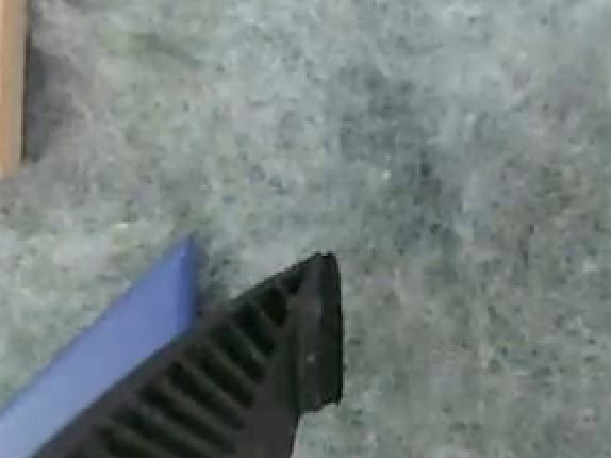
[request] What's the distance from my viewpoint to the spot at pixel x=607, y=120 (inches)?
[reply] ~5 inches.
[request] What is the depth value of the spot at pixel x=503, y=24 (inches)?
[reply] ~5 inches.
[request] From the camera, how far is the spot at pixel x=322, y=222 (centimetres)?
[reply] ~14 centimetres.
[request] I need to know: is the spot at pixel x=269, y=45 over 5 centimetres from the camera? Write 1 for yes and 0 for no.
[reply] 1
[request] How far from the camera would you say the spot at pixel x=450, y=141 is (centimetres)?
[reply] ~14 centimetres.
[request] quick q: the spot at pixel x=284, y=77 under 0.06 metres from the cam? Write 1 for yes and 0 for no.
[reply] 0
